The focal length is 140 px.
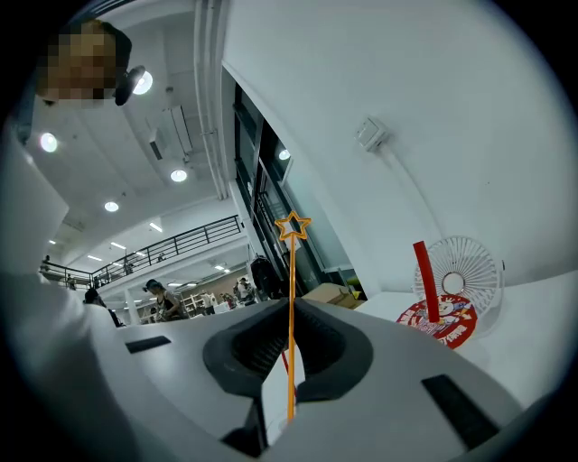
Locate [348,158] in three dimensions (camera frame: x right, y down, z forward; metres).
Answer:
(0.204, -0.269, 0.435)

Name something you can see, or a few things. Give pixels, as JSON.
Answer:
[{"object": "orange star stick", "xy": [292, 297]}]

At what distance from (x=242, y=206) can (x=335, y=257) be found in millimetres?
3651

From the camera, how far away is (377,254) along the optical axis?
45.3 cm

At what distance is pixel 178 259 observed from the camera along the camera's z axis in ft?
12.07

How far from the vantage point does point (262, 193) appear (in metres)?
2.46

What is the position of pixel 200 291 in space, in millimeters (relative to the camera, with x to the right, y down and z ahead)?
(-3124, 2045, 3962)

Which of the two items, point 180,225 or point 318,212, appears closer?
point 318,212

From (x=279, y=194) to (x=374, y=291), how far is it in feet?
4.91

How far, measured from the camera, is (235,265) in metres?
4.48

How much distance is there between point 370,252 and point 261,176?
7.045 ft

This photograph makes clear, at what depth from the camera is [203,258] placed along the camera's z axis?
395.9 centimetres

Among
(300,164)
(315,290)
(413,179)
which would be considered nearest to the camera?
(413,179)

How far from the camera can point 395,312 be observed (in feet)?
0.98

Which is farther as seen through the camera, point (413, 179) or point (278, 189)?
point (278, 189)

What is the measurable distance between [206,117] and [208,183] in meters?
2.46

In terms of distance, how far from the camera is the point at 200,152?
3360mm

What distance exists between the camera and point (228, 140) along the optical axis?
2985mm
